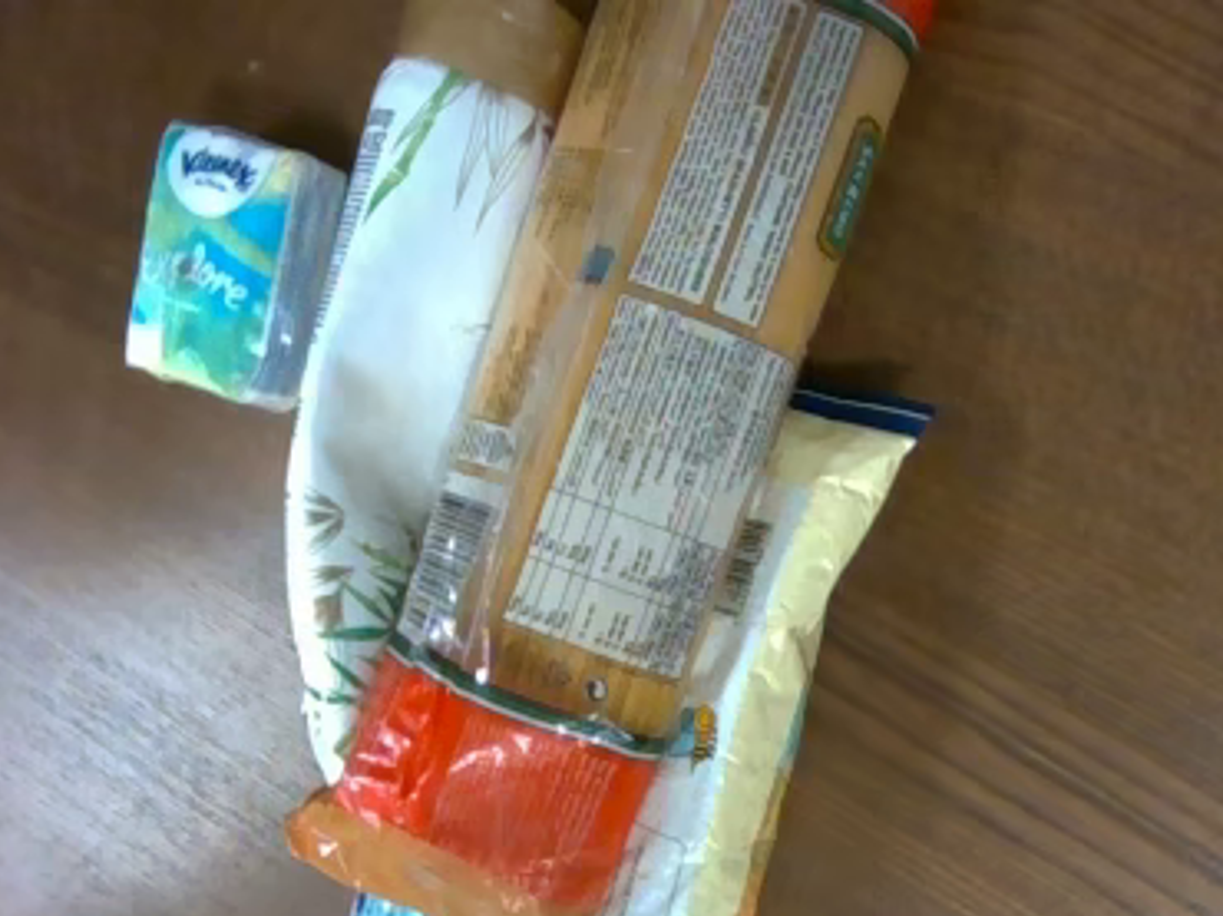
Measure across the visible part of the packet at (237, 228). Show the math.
Real size ≈ 7.4 cm
Edge pixels: (202, 387), (257, 142)
Size in pixels = √((257 - 202)² + (387 - 142)²) = 251 px
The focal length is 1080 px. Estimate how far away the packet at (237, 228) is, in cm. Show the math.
Distance from the camera = focal length × real size / size in pixels = 1080 × 7.4 / 251 = 31.8 cm
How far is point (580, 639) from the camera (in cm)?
24.9
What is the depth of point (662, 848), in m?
0.26
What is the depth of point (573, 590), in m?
0.25
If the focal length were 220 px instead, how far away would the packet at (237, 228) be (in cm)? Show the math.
Distance from the camera = focal length × real size / size in pixels = 220 × 7.4 / 251 = 6.5 cm
